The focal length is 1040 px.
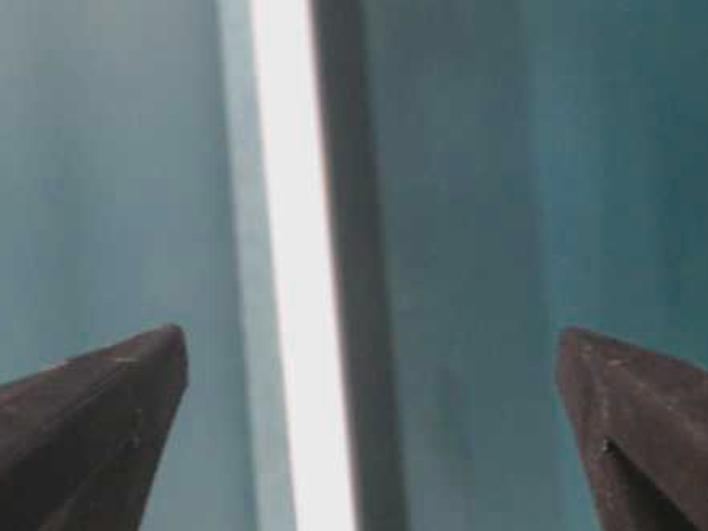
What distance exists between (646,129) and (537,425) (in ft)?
0.33

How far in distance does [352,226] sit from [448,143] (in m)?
0.04

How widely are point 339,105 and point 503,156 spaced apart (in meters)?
0.06

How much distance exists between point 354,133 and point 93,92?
8.4 centimetres

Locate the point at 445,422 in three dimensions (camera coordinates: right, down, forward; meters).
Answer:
(0.029, 0.051, 0.334)

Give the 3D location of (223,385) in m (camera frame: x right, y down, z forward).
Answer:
(-0.042, 0.039, 0.336)

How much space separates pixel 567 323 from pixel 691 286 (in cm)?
4.1

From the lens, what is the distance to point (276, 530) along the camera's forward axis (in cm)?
33.5

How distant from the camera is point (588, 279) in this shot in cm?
33.2

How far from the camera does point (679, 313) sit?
0.33m

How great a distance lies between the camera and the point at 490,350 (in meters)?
0.33

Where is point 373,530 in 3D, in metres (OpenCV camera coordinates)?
(0.006, 0.086, 0.335)

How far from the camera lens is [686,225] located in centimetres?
33.1

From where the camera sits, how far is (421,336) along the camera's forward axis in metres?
0.33

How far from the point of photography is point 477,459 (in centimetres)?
33.3

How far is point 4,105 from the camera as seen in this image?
0.34 metres

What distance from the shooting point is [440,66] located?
335 mm

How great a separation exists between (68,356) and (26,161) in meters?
0.06
